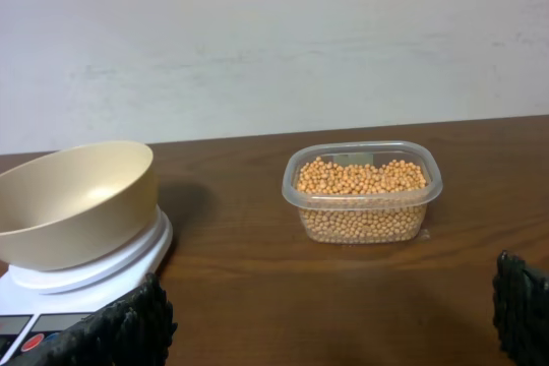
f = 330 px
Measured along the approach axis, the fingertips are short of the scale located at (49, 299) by 15.0 cm.
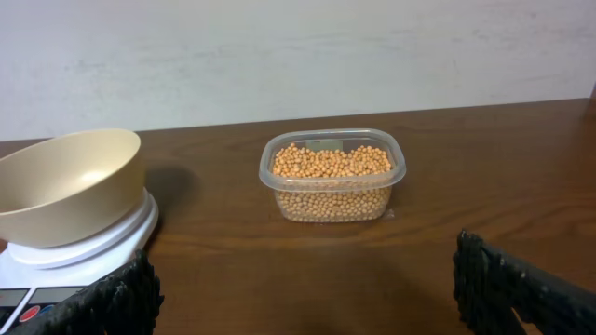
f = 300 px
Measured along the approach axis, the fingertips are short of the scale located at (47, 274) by 14.9 cm.
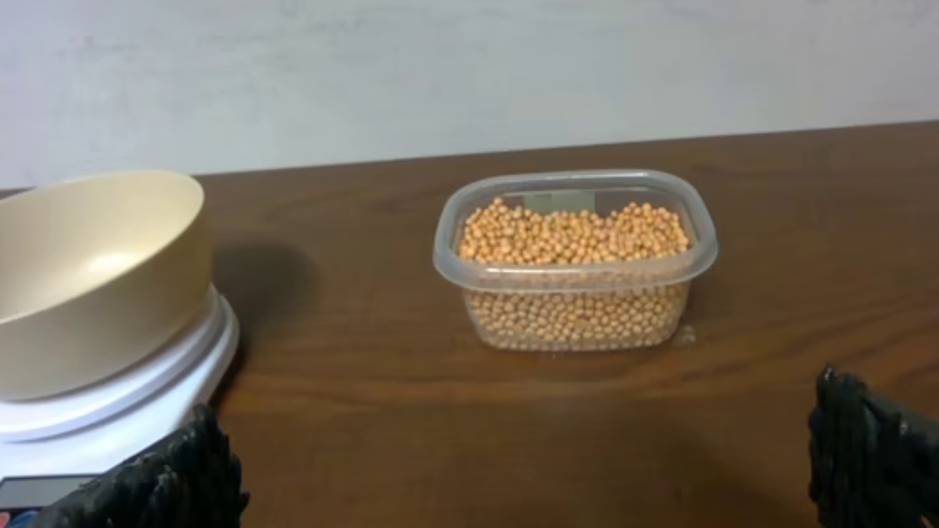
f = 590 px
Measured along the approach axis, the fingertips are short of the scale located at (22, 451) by 15.0 cm.
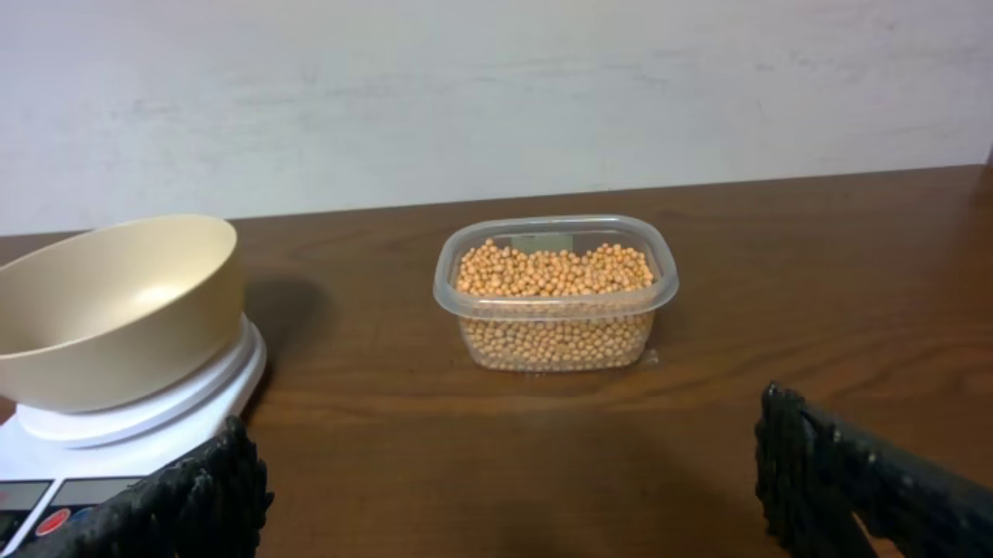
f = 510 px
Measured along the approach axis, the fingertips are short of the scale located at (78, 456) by 15.0 cm.
